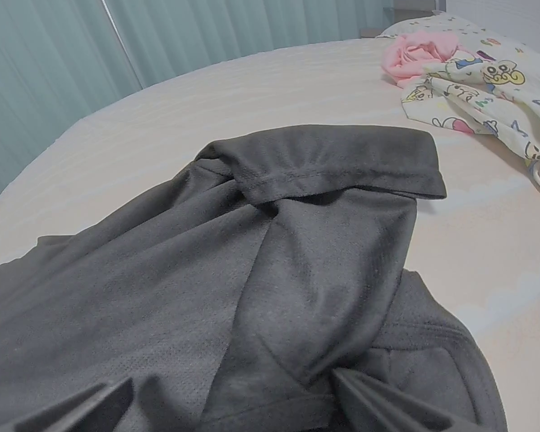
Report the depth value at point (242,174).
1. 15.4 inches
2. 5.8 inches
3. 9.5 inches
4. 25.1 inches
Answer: 2
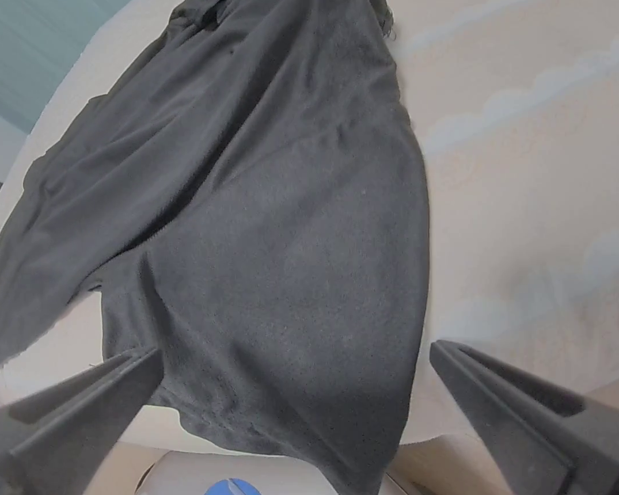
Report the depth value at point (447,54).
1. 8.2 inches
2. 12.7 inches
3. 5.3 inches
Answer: 3
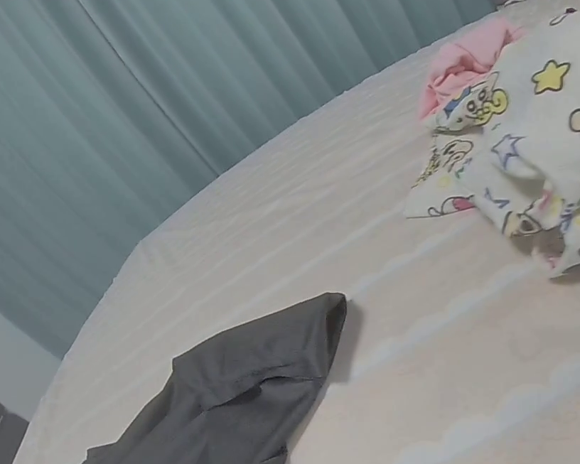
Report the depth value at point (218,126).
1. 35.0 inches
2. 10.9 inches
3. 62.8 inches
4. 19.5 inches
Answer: 3
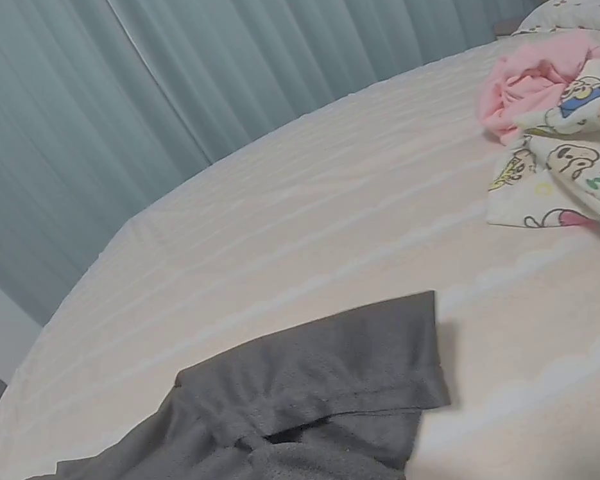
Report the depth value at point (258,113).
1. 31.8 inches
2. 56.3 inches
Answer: 2
